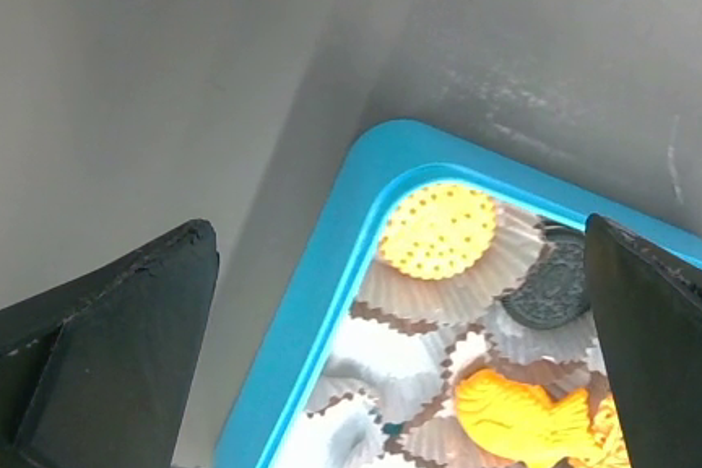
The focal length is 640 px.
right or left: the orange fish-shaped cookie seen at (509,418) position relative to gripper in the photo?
right

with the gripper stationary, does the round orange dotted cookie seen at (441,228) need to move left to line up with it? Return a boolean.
true

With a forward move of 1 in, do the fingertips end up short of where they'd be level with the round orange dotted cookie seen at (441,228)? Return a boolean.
true

